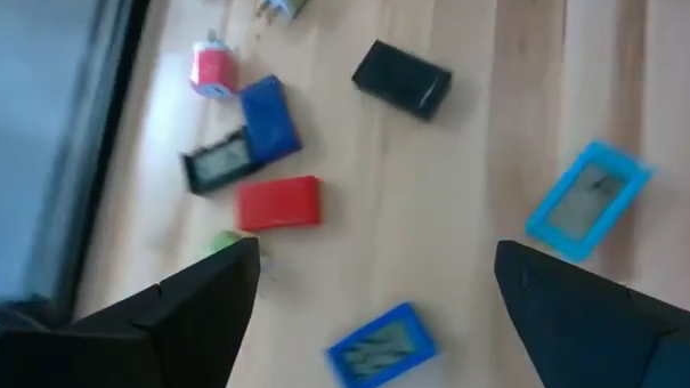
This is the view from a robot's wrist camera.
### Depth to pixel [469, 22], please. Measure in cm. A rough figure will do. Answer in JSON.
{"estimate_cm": 26}

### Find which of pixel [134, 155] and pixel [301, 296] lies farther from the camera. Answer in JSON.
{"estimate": "pixel [134, 155]"}

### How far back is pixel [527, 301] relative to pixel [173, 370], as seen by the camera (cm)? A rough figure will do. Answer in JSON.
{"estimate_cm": 3}

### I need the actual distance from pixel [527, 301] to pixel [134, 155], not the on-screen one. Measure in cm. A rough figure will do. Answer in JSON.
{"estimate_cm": 34}

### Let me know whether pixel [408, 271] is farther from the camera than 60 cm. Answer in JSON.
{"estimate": false}

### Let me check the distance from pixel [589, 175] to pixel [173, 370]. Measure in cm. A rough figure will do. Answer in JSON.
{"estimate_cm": 23}

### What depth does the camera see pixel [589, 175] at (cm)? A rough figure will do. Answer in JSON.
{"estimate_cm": 21}

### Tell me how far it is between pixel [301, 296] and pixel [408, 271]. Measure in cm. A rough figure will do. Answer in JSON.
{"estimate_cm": 8}

